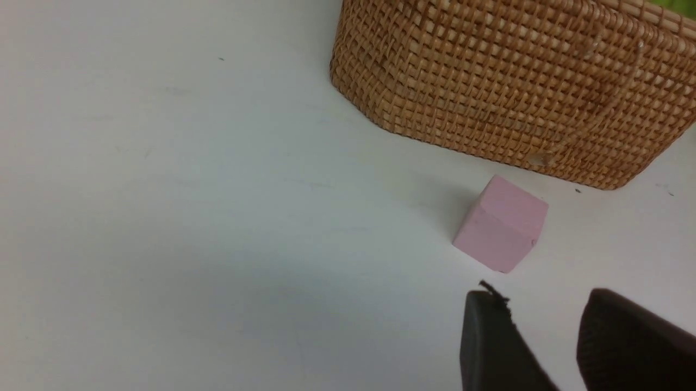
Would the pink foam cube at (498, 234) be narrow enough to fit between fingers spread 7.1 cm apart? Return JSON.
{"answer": true}
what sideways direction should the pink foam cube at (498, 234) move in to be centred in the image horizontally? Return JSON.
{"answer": "left"}
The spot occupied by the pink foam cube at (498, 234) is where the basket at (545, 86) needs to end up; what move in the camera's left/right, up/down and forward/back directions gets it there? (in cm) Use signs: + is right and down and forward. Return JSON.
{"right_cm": -4.2, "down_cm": 8.8, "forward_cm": -4.5}
